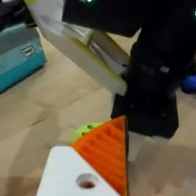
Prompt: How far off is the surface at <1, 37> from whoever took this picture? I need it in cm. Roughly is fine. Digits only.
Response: 49

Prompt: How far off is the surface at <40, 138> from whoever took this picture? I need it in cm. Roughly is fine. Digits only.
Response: 41

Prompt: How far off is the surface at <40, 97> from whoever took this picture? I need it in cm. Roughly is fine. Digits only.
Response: 50

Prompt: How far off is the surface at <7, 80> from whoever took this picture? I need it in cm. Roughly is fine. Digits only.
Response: 50

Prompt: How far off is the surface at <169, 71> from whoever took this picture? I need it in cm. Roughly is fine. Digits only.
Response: 23

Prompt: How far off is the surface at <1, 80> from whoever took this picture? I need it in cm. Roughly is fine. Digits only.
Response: 49

